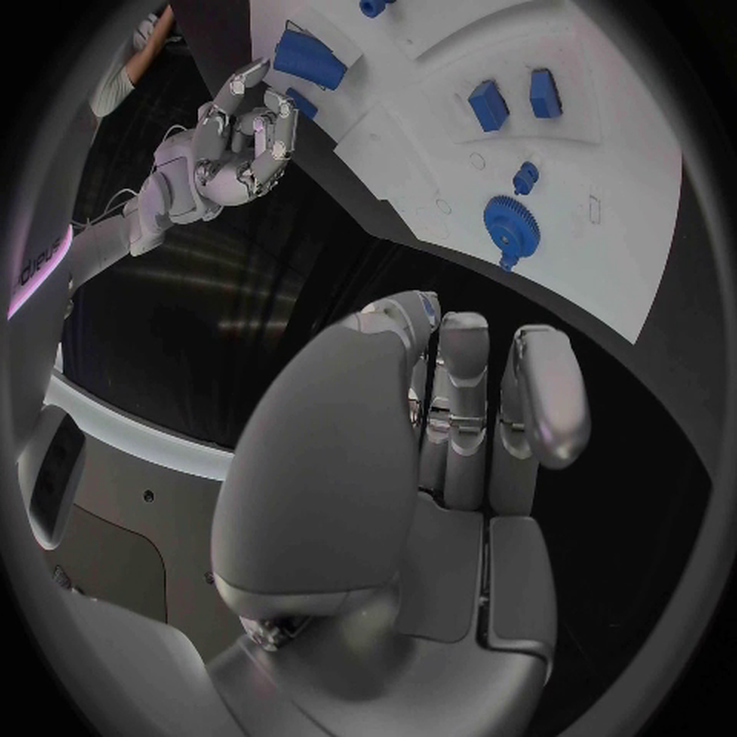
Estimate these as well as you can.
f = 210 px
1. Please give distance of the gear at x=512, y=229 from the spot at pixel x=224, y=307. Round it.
about 104 centimetres
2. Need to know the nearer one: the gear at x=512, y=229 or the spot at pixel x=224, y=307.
the gear at x=512, y=229
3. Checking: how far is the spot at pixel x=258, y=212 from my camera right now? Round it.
about 69 centimetres
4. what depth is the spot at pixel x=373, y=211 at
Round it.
about 41 centimetres
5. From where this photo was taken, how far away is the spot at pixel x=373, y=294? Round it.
about 83 centimetres
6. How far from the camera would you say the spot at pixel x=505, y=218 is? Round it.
about 15 centimetres
